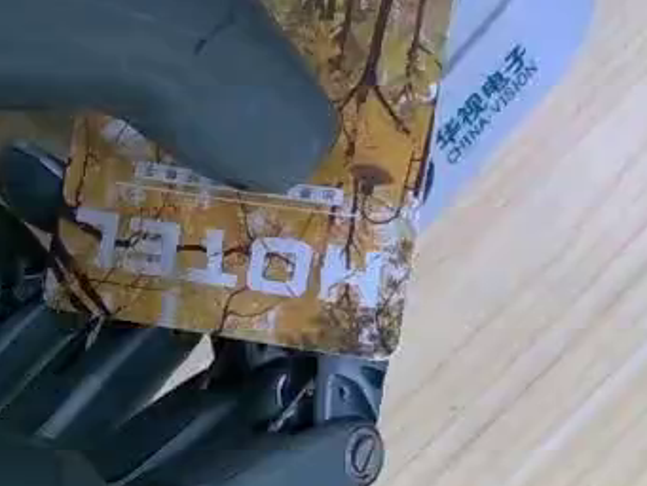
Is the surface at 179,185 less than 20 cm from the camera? Yes.
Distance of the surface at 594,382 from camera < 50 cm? Yes.
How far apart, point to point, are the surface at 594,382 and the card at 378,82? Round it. About 12 cm.
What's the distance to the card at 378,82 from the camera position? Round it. About 12 cm.
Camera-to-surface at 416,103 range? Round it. About 12 cm.
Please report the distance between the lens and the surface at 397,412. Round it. About 19 cm.
